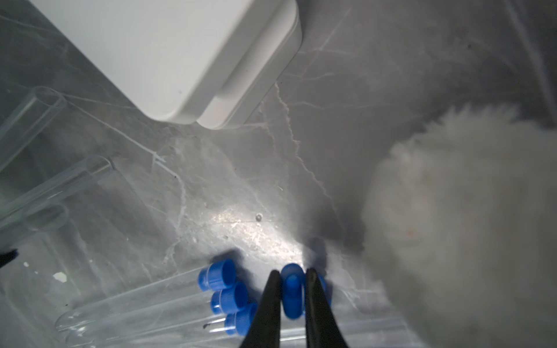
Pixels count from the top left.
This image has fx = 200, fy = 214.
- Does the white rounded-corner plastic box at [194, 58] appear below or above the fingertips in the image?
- Above.
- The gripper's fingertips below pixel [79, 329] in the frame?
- No.
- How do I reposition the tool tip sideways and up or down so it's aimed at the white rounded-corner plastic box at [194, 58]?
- 2.9 cm to the left, then 9.0 cm up.
